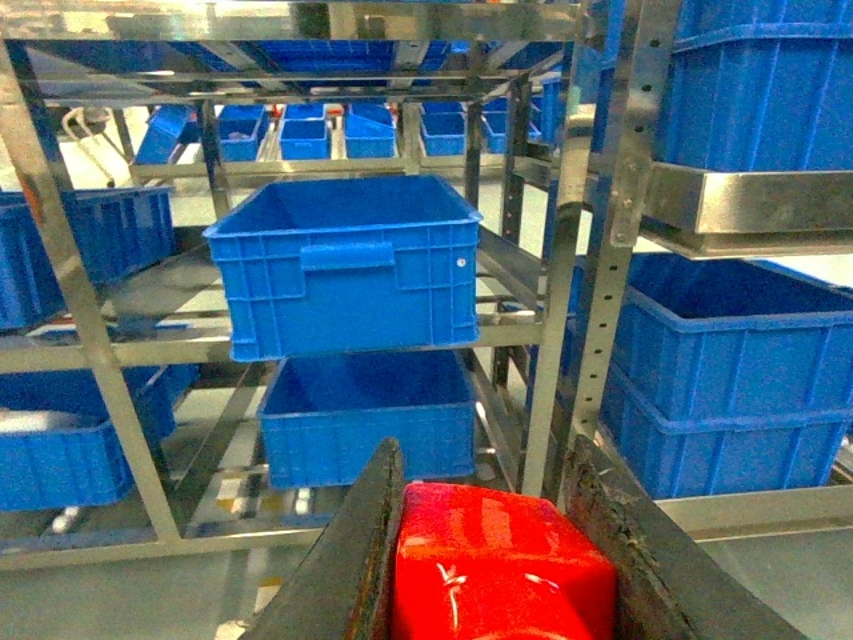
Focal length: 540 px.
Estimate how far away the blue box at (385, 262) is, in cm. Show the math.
Physical size ≈ 30.0 cm
Endpoints: (222, 275), (475, 255)
Size in pixels = √((475 - 222)² + (275 - 255)²) = 254 px
Depth = focal length · physical size / size in pixels = 540 · 30.0 / 254 = 63.8 cm
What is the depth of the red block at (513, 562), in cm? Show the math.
Physical size ≈ 2.9 cm
Endpoints: (396, 562), (608, 562)
Size in pixels = 608 - 396 = 212 px
Depth = focal length · physical size / size in pixels = 540 · 2.9 / 212 = 7.4 cm
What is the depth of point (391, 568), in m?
0.07
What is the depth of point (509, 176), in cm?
132.8
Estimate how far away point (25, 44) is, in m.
0.63
